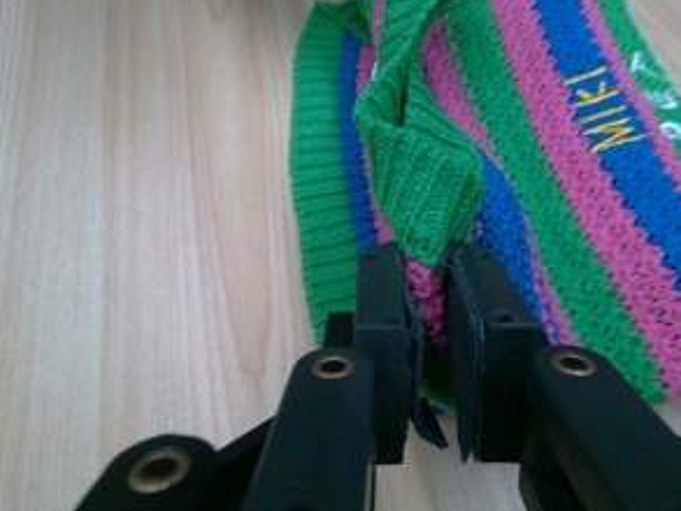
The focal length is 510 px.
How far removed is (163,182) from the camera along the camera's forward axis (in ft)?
0.54

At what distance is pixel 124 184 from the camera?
0.17 metres

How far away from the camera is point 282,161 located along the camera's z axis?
16.7 centimetres

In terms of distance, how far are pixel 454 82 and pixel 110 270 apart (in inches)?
4.95

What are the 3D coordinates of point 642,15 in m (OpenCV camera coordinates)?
(0.127, -0.102, 0.200)

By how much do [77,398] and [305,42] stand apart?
13.8 cm

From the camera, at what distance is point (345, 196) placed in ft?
0.52

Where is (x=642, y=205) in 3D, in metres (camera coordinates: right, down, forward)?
(0.088, -0.015, 0.139)

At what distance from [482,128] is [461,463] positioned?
10.3 centimetres

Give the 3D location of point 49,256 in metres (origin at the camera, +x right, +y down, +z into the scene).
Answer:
(-0.085, 0.000, 0.156)

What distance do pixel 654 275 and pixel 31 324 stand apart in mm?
172

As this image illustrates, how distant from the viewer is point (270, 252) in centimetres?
15.3

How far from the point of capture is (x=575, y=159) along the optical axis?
149 mm

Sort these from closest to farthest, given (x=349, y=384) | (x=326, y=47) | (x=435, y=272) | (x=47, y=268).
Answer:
(x=349, y=384) → (x=435, y=272) → (x=47, y=268) → (x=326, y=47)

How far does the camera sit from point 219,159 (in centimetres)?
16.9

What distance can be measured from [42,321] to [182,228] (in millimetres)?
45

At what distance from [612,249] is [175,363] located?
12.4cm

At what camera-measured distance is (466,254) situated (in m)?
0.10

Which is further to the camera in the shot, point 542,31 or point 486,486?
point 542,31

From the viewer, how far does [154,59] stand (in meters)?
0.19

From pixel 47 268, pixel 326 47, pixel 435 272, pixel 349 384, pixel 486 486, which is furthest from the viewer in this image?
pixel 326 47

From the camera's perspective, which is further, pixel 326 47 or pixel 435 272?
pixel 326 47

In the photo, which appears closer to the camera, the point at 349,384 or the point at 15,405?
the point at 349,384
